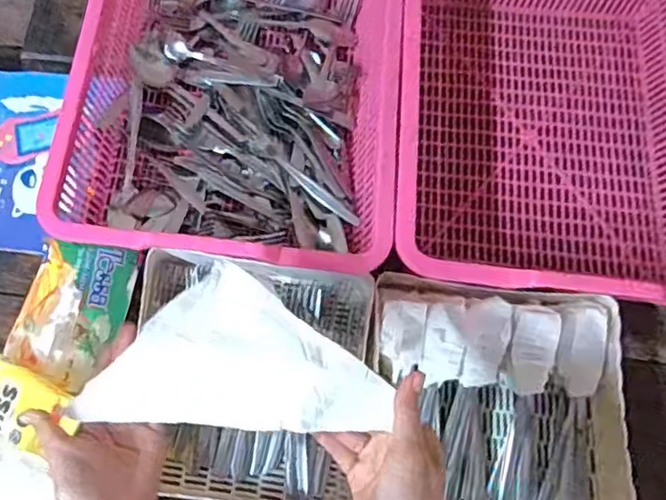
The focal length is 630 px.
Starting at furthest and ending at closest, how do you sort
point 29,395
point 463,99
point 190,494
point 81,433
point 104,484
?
1. point 463,99
2. point 190,494
3. point 29,395
4. point 81,433
5. point 104,484

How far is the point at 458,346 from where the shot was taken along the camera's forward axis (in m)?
0.59

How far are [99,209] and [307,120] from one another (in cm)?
23.8

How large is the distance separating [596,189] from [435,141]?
167 mm

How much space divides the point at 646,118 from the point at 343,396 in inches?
19.28

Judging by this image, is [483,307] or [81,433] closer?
[81,433]

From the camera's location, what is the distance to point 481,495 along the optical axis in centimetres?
59.1

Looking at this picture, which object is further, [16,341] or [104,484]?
[16,341]

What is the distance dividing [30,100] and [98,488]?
1.564 ft

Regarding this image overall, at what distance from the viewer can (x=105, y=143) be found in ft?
2.08

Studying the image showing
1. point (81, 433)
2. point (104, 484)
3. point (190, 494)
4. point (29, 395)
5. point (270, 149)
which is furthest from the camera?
point (270, 149)

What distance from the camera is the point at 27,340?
0.54 metres

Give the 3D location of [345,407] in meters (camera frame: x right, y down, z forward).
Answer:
(0.005, 0.098, 0.412)

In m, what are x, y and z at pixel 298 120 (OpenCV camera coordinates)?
(-0.039, -0.138, 0.665)

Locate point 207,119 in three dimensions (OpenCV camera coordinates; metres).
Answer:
(-0.135, -0.139, 0.654)

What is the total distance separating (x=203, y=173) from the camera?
0.62m

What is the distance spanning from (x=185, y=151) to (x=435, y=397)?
34.0cm

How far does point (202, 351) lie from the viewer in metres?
0.43

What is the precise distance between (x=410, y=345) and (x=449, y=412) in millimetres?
68

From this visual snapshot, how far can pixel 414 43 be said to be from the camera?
0.61m

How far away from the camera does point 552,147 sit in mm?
706

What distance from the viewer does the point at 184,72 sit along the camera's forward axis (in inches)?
26.37
